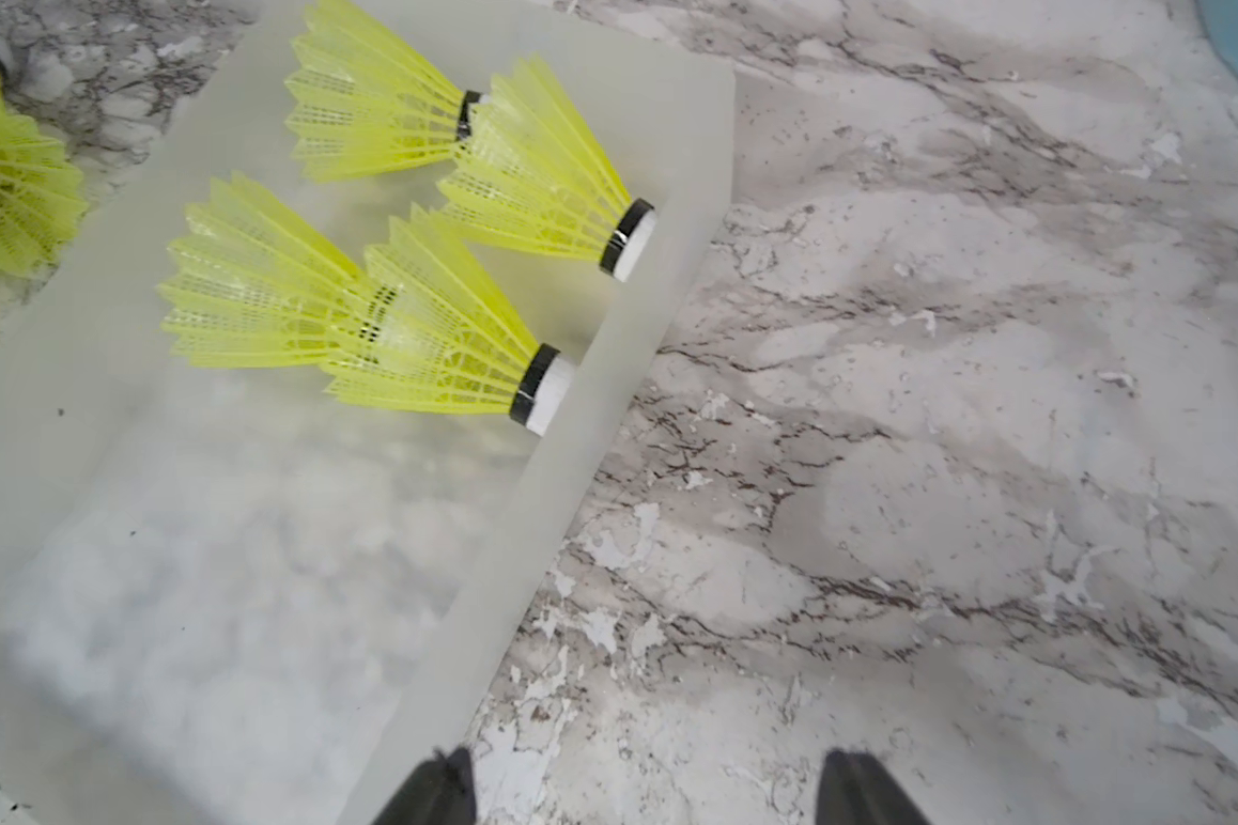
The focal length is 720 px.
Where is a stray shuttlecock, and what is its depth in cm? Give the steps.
Position in the image: (261, 285)
Opposite edges: (218, 366), (293, 212)
Span in the image = sqrt((293 - 218)^2 + (366 - 212)^2) = 171 px
Physical span: about 5.1 cm
Distance from the camera = focal length * physical span / span in the image = 720 * 5.1 / 171 = 21.5 cm
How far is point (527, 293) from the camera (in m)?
0.266
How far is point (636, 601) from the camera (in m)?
0.224
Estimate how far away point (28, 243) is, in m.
0.291
